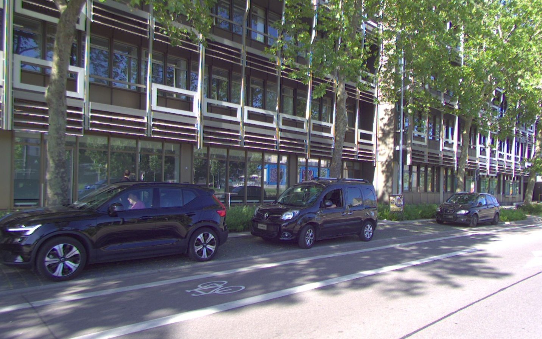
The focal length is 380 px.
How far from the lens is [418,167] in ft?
98.1

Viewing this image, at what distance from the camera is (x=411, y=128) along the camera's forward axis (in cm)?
2652

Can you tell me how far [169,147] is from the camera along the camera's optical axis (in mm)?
18625

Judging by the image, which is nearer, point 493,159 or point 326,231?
point 326,231

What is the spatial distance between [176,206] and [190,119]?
10.4 m

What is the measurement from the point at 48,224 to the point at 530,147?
61268 millimetres

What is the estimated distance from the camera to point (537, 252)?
9.52 m

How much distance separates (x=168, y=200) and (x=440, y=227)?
1242cm

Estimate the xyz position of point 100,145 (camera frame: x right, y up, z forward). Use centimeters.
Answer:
(-802, 110, 1764)

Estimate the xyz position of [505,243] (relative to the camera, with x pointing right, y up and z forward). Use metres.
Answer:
(7.03, -2.15, 11.28)

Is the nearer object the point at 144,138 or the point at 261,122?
the point at 144,138

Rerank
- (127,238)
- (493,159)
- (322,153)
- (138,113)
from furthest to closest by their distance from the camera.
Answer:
(493,159) > (322,153) > (138,113) > (127,238)

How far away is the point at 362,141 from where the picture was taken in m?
28.2

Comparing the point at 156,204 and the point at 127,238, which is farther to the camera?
the point at 156,204

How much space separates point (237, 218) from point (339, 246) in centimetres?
347

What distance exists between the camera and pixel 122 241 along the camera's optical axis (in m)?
6.72

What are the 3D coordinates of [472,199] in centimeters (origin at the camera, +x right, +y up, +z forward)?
(955, -139, 1785)

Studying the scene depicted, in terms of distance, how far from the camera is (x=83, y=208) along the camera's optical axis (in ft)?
21.8

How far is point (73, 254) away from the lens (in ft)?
21.8

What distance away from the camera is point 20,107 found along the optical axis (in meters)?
13.9

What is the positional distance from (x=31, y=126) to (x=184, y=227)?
9.54m

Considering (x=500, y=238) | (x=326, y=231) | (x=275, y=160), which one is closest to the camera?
(x=326, y=231)

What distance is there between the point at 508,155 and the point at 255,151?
30.5 m
